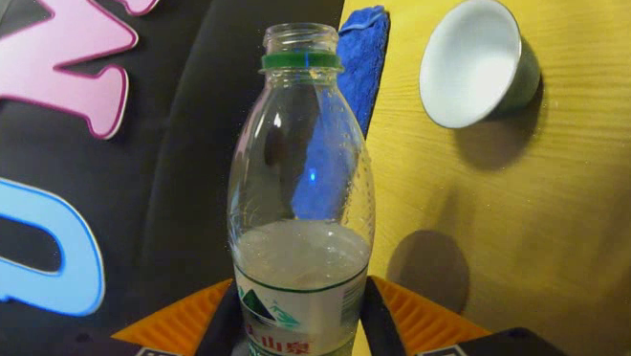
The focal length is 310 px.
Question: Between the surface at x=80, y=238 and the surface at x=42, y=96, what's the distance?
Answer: ~286 millimetres

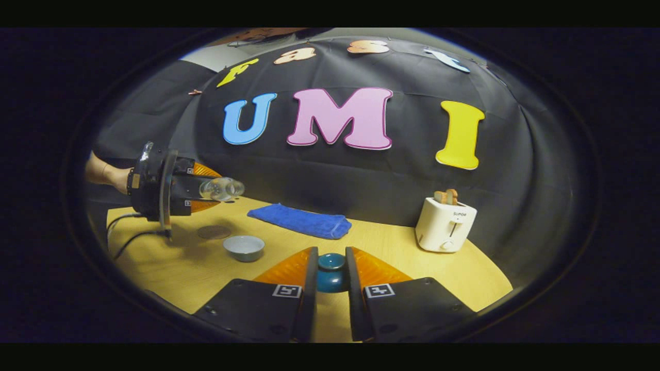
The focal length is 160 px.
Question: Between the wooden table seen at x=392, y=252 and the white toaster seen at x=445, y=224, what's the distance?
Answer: ~160 millimetres

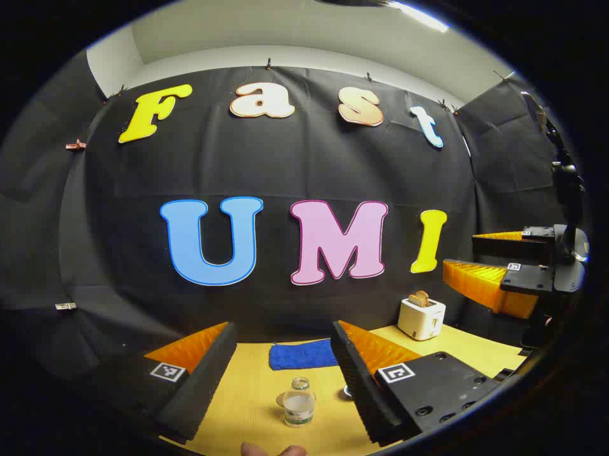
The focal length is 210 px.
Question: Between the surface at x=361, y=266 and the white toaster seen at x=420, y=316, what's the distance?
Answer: ~386 millimetres

